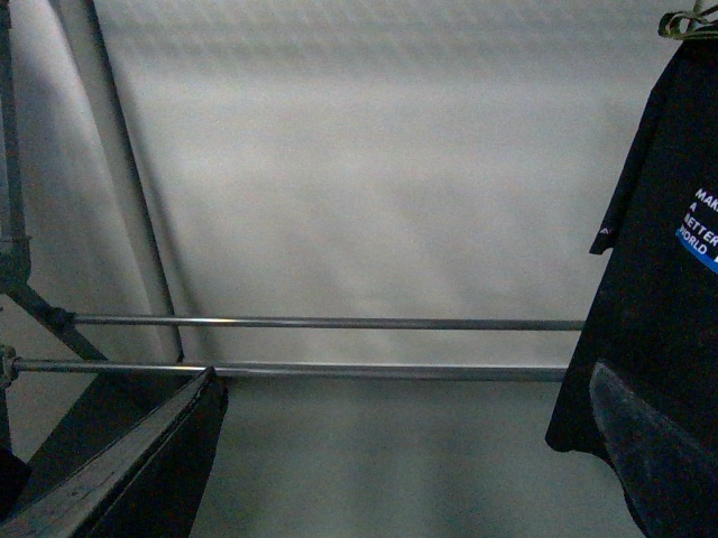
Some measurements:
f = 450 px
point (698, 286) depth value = 24 in.
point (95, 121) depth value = 43 in.
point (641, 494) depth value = 3 in.
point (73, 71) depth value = 41 in.
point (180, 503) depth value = 3 in.
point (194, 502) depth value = 3 in.
